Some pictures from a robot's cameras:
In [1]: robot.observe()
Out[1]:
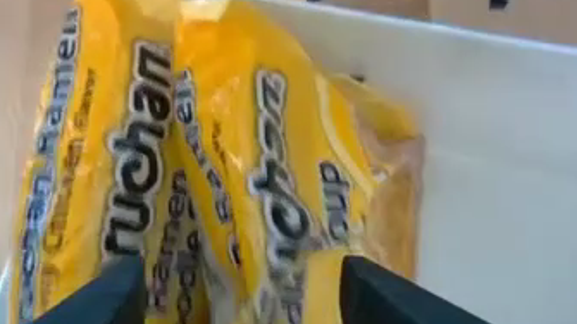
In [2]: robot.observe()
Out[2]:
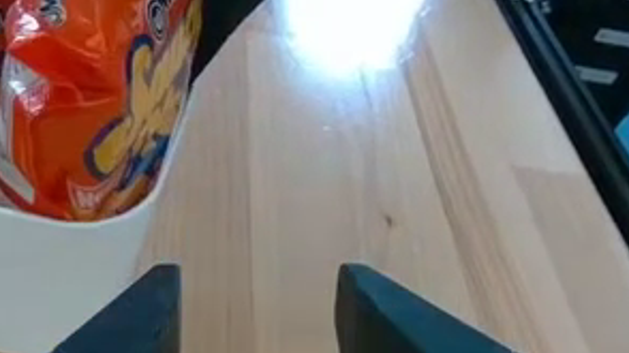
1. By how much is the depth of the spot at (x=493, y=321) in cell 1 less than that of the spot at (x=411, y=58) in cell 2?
242 millimetres
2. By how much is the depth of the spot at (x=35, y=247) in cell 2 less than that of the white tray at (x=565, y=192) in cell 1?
39 millimetres
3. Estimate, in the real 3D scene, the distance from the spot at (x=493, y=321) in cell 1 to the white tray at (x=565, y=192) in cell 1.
52 millimetres
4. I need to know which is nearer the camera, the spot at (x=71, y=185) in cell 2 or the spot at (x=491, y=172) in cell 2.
the spot at (x=71, y=185) in cell 2
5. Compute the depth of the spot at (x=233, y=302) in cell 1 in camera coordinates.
117 millimetres
